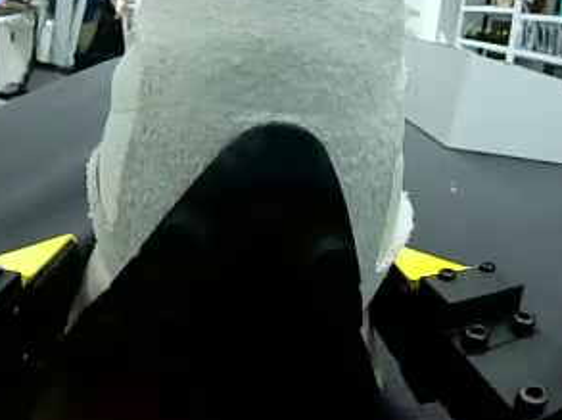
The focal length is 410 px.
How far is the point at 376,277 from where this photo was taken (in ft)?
0.295

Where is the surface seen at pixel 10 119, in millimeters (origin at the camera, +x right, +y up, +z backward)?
(-189, 54, -235)

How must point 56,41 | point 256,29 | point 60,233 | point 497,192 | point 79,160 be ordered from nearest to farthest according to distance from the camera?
point 256,29, point 60,233, point 79,160, point 497,192, point 56,41

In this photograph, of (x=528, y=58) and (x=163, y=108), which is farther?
(x=528, y=58)

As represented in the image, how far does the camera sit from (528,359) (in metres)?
0.063

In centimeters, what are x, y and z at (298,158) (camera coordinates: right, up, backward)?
(0.3, 0.9, -6.8)

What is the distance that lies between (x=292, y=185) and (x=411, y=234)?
158 millimetres

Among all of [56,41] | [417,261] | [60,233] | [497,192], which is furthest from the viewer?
[56,41]

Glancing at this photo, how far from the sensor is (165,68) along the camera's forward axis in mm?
65

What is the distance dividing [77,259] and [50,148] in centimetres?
14.4

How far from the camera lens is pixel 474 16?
13.985 ft

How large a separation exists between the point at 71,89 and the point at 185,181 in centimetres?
33.8

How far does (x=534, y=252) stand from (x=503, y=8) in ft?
14.643

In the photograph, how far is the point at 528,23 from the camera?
10.233 ft

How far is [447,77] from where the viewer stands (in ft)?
1.299

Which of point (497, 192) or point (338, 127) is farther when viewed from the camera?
point (497, 192)

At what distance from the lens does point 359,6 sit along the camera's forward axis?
65 millimetres

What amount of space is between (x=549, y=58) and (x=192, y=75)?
151.87 inches

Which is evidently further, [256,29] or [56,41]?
[56,41]

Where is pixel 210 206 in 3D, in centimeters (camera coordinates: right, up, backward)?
(-1.2, 0.1, -6.8)

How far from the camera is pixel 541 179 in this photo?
1.150ft

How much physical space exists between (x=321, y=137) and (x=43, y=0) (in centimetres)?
236.8

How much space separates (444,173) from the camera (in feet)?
1.040
